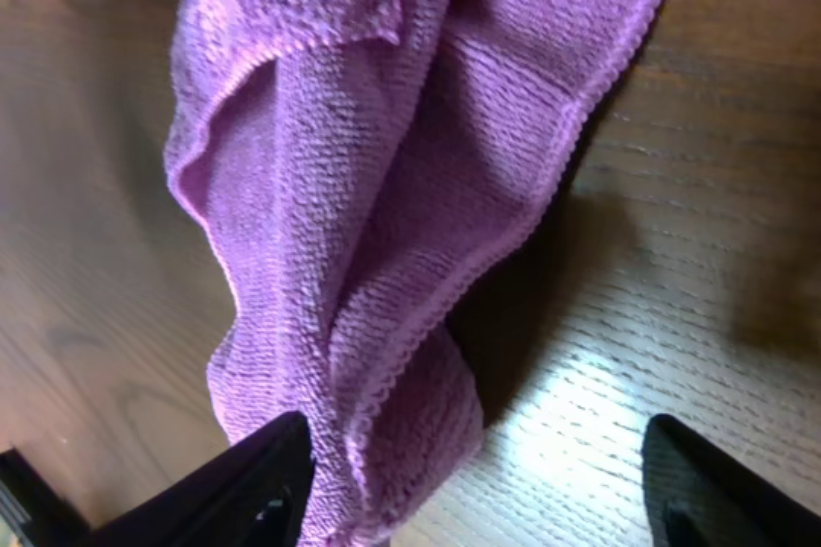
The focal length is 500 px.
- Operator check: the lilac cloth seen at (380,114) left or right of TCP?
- For alignment with the lilac cloth, the direction of travel is left.
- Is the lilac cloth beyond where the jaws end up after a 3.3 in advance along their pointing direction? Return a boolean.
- false
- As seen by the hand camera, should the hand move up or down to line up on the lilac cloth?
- Judging by the wrist camera, the tool tip reaches alignment with the lilac cloth by moving up.
